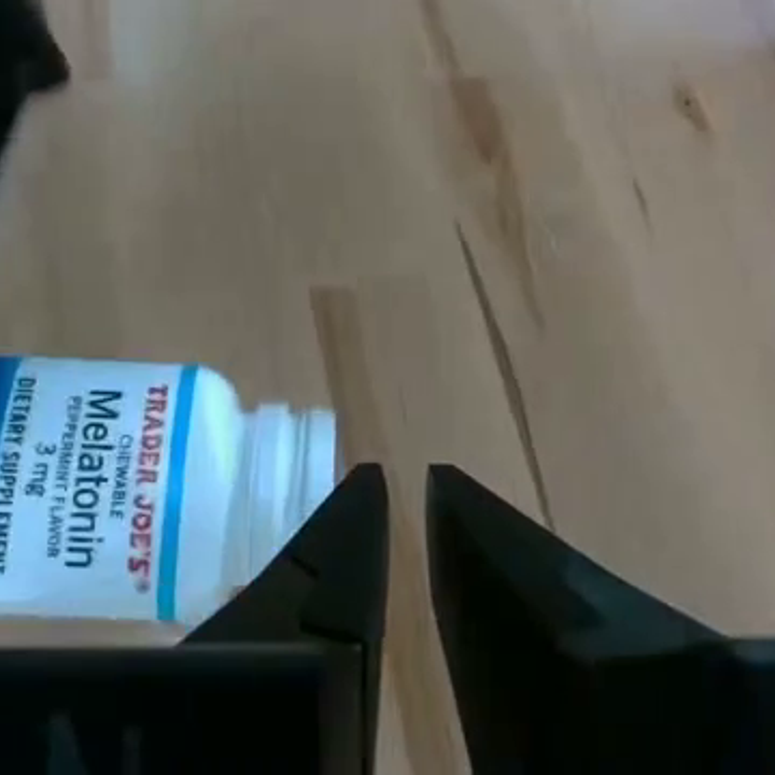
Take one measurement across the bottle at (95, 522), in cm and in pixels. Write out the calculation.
True size ≈ 4.7 cm
Endpoints: (91, 618), (104, 362)
Size in the image = √((104 − 91)² + (618 − 362)²) = 256 px
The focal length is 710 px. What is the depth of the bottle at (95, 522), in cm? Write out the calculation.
Depth = focal length × true size / size in the image = 710 × 4.7 / 256 = 13.0 cm
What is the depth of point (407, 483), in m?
0.17
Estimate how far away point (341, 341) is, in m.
0.18
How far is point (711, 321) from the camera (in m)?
0.19
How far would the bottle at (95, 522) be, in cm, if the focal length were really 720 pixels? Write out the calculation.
Depth = focal length × true size / size in the image = 720 × 4.7 / 256 = 13.2 cm
